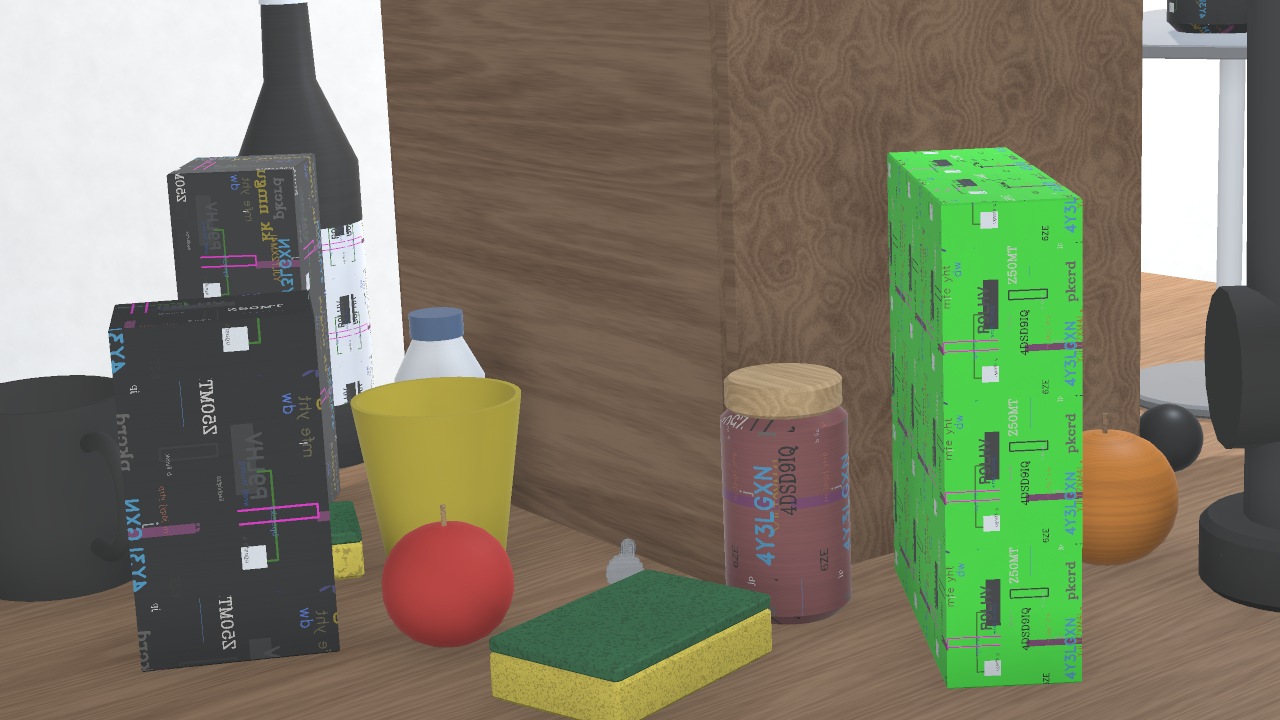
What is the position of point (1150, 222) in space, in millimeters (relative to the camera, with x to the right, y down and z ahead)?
(881, -237, 3792)

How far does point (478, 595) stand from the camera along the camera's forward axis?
1014mm

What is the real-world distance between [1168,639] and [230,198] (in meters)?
0.550

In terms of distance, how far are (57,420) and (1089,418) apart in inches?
21.86

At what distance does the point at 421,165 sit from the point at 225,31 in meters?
2.717

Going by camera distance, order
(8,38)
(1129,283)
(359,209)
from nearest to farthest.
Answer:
(1129,283) < (359,209) < (8,38)

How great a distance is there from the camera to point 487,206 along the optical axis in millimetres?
1234

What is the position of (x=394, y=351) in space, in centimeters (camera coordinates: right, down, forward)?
(-44.6, -1.5, 399.5)

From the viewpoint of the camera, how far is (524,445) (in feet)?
4.081

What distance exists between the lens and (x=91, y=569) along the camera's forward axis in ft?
3.732

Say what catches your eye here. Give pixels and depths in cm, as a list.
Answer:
- mug (61, 490): 112.2 cm
- box (987, 412): 93.2 cm

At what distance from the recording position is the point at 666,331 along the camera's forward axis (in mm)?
1109

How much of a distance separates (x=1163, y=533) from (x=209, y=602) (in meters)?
0.468

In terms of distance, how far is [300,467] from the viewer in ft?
3.337

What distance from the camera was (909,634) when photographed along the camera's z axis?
3.377ft

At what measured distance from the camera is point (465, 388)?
119.2 centimetres

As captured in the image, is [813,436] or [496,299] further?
[496,299]

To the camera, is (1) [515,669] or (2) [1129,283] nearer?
(1) [515,669]
